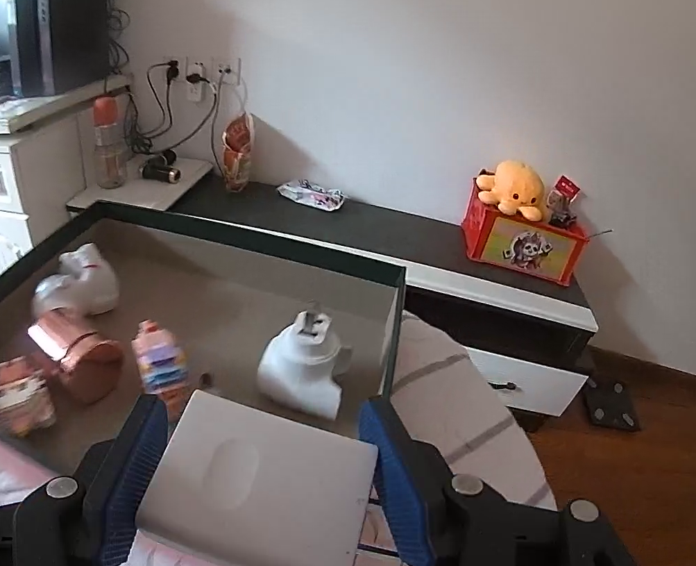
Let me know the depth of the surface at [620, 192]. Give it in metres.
1.160 metres.
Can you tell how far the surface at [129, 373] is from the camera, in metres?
0.258 metres.
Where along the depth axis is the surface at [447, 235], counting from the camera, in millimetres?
1221 millimetres.
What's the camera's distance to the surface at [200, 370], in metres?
0.276 metres.
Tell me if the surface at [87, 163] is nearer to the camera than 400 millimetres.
No.
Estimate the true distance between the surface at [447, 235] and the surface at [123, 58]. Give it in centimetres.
114.5 centimetres.
